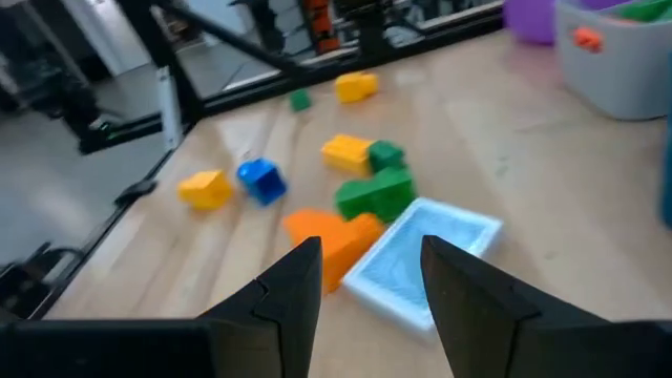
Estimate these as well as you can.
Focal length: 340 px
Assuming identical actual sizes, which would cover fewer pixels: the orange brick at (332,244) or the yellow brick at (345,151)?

The yellow brick.

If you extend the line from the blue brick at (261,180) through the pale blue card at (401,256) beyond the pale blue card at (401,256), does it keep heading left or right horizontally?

Right.

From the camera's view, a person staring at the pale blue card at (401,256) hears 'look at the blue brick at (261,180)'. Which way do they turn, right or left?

Left.

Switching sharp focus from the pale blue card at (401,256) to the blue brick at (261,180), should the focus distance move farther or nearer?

Farther.

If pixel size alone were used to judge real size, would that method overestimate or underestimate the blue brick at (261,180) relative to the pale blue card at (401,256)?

Underestimate.

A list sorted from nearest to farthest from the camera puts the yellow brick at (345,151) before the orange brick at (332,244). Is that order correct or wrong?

Wrong.

